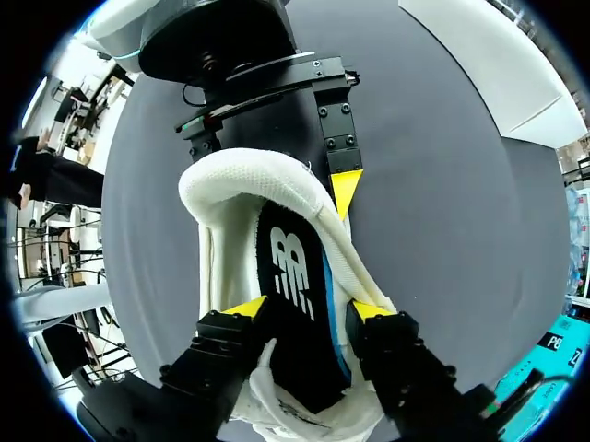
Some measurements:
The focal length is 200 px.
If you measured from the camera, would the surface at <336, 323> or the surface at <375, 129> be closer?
The surface at <336, 323>
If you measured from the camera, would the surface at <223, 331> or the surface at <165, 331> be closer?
The surface at <223, 331>
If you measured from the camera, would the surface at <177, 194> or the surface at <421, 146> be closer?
The surface at <421, 146>
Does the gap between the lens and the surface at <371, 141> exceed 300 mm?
No
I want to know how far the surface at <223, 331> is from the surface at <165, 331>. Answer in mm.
~213 mm
